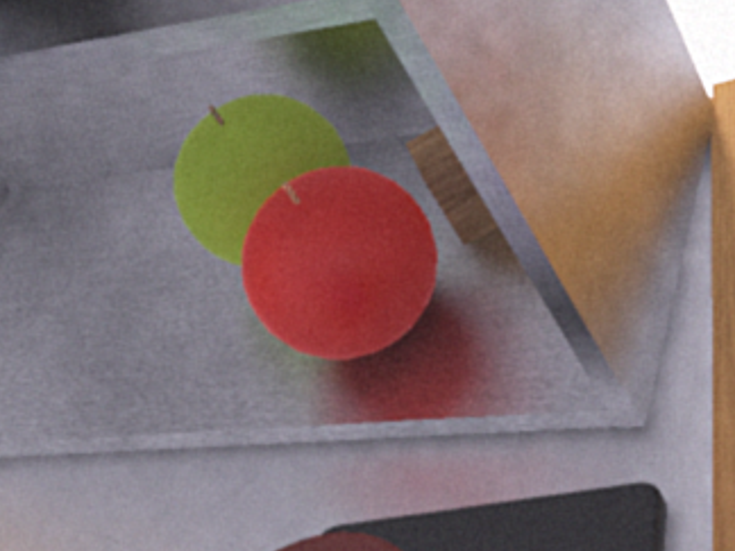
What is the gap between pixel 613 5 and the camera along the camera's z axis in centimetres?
61.3

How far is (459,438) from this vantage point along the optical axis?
2.118 ft

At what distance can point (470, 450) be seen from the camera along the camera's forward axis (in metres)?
0.639

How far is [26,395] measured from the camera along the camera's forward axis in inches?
30.48

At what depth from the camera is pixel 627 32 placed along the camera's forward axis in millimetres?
622
